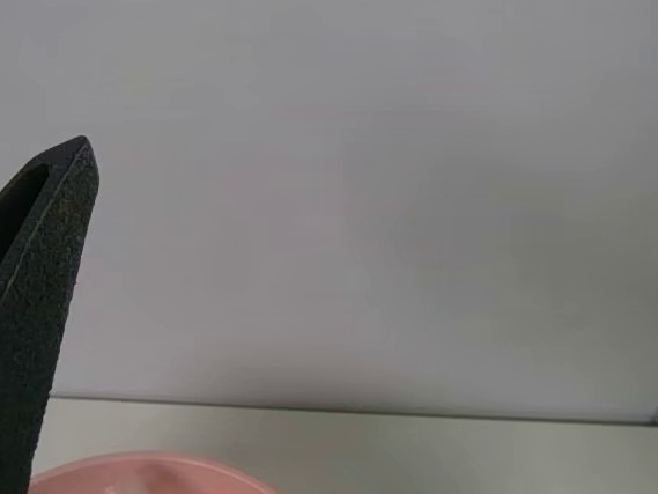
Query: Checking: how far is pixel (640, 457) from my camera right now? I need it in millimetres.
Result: 347 mm
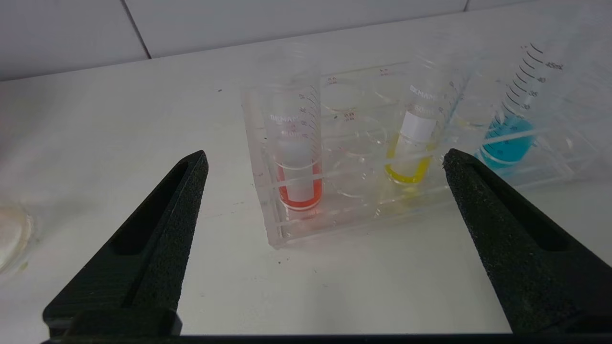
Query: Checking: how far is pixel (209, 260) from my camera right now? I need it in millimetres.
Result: 215 mm
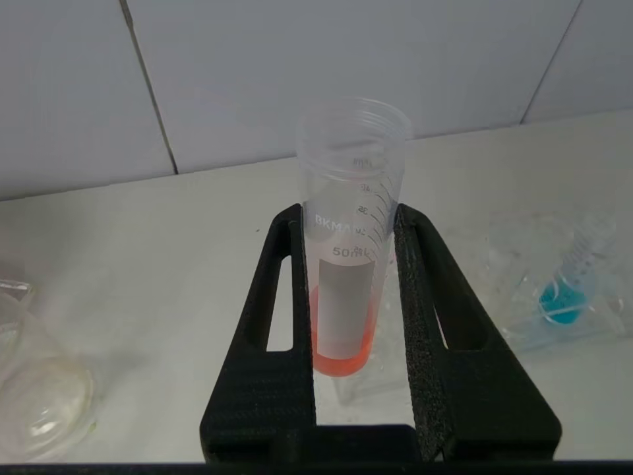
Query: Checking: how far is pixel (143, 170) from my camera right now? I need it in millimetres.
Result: 426 mm
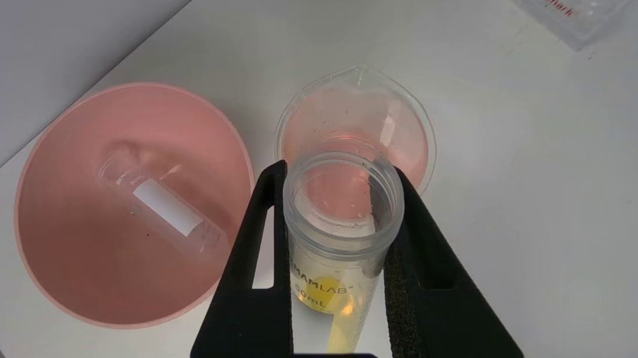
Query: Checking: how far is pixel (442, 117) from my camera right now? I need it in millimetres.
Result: 304 mm
